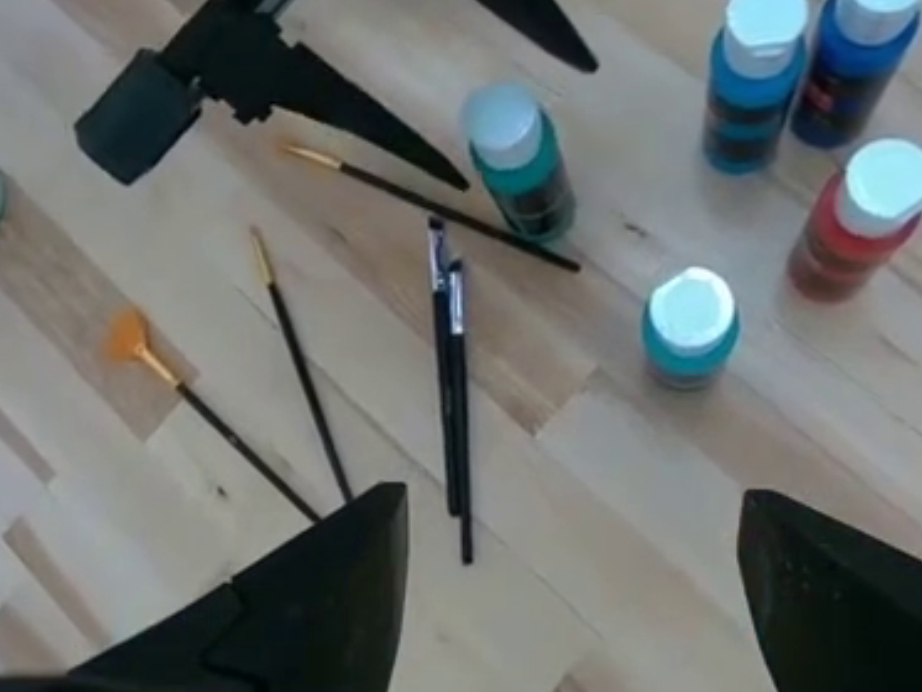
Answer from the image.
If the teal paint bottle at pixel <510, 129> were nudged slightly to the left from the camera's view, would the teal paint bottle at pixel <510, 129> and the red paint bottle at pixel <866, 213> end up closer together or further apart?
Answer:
further apart
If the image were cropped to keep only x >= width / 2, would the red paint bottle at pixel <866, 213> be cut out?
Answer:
no
